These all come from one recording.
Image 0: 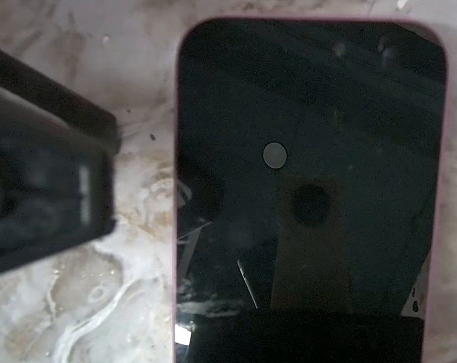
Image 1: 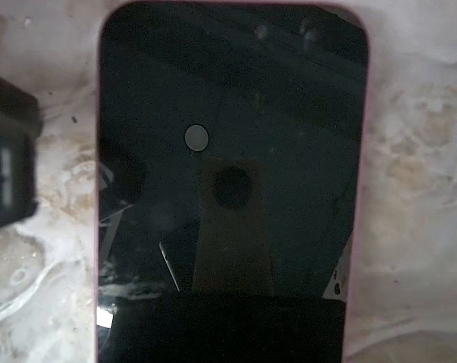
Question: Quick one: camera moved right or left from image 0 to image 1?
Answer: right

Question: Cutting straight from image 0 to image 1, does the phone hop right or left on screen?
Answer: left

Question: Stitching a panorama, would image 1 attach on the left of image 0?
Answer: no

